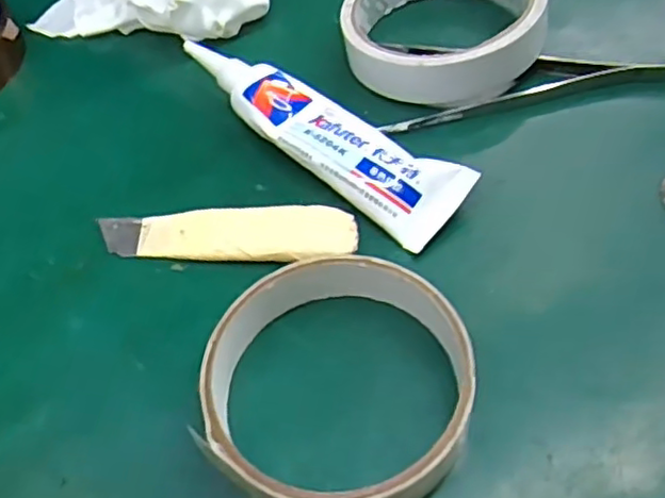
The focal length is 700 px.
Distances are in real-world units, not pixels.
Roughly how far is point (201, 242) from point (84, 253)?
0.05 meters

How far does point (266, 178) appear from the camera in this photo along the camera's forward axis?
28.8 centimetres

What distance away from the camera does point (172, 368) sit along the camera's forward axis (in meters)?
0.24

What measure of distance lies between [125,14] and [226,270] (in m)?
0.17

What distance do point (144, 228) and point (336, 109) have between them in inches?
3.60

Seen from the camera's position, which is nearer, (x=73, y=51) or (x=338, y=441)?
(x=338, y=441)

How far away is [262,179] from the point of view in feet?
0.95

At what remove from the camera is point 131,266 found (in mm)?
269

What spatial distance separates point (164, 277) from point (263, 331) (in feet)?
0.16

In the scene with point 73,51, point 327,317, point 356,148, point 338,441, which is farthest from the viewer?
point 73,51

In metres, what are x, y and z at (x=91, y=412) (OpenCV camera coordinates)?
(-0.081, 0.055, 0.236)

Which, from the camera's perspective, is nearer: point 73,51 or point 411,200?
point 411,200

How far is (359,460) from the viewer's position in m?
0.21

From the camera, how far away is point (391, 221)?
0.26 m

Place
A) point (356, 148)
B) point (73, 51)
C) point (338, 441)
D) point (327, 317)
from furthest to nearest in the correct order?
point (73, 51) → point (356, 148) → point (327, 317) → point (338, 441)

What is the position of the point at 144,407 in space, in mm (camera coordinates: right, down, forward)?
(-63, 53, 237)

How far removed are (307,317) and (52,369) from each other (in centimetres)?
9.1

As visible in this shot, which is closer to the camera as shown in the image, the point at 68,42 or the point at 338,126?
the point at 338,126

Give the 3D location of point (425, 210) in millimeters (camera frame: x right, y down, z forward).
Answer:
(35, -14, 261)

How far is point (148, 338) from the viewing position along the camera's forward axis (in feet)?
0.82

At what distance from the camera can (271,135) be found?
0.28 m

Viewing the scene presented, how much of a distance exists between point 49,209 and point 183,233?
0.214 feet

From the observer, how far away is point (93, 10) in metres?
0.36
